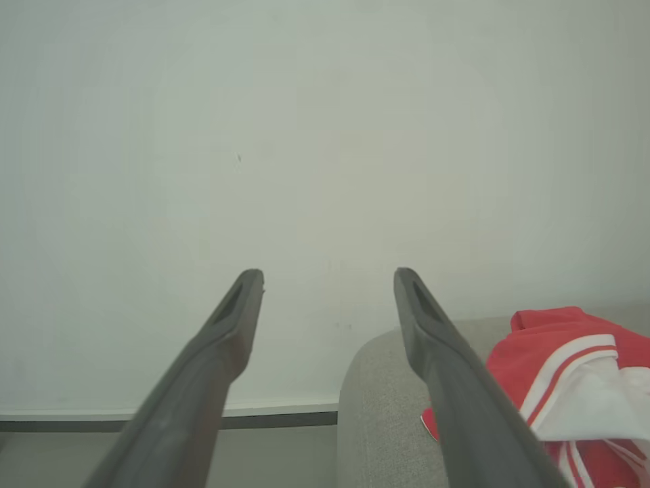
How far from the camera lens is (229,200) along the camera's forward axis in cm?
57.8

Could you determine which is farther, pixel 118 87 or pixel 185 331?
pixel 185 331

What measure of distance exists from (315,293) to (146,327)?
360 mm

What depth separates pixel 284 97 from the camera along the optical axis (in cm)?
52.2

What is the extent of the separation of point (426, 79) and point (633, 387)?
18.11 inches

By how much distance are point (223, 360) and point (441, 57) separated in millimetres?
542

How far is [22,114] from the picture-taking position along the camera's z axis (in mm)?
563

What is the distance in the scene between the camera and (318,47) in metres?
0.50

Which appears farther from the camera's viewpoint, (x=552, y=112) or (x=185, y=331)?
(x=185, y=331)

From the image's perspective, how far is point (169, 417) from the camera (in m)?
0.06

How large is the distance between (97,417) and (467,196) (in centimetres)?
94.6

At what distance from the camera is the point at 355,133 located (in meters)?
0.53

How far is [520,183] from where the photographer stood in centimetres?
52.7

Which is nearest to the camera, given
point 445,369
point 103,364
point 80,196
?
point 445,369

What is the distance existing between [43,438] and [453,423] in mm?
1102

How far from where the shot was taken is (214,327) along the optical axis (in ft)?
0.28

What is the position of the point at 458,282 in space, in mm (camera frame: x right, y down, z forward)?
(245, 71, 588)

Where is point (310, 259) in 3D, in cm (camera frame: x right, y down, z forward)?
(-2.7, 2.7, 59.9)

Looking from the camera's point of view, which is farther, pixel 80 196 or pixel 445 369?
pixel 80 196

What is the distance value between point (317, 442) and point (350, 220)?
48.6cm

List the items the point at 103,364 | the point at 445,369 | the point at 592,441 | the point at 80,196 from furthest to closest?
the point at 103,364 > the point at 80,196 > the point at 592,441 > the point at 445,369

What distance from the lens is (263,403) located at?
2.322ft

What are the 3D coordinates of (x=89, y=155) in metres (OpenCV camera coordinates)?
(-0.401, -0.150, 0.576)
